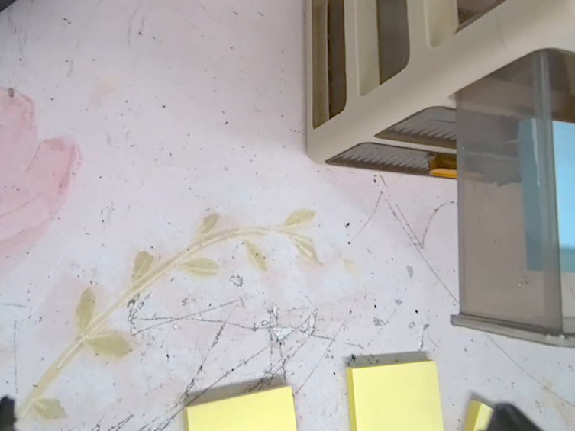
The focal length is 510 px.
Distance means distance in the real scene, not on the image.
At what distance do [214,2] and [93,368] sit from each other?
0.278 m

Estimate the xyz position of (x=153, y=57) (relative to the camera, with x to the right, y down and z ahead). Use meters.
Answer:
(-0.106, -0.117, 0.385)

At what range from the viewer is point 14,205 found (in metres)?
0.335

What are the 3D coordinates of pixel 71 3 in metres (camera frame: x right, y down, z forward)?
(-0.166, -0.152, 0.365)

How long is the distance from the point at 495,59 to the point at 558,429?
14.49 inches

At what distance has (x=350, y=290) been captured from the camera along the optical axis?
0.426m

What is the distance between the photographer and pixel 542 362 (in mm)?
491

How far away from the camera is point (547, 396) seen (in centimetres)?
48.8

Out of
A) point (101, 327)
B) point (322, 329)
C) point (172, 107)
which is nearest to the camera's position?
point (101, 327)

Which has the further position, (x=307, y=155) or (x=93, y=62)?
(x=307, y=155)

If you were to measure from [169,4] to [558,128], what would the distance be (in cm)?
29.0

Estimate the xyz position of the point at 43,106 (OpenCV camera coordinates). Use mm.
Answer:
(-176, -74, 349)

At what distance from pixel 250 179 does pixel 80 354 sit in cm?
16.7

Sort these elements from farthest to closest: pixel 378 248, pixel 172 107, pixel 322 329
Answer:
pixel 378 248
pixel 322 329
pixel 172 107

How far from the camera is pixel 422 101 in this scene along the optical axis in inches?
11.51

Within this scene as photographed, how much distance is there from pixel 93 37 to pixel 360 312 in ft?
0.950

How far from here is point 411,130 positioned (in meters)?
0.347

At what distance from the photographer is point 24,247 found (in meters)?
0.335

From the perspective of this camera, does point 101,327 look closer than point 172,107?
Yes

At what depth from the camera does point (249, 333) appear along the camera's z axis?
1.277 feet

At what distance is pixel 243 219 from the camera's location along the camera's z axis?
399 mm

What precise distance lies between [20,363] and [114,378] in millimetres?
59

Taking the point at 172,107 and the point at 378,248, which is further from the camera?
the point at 378,248
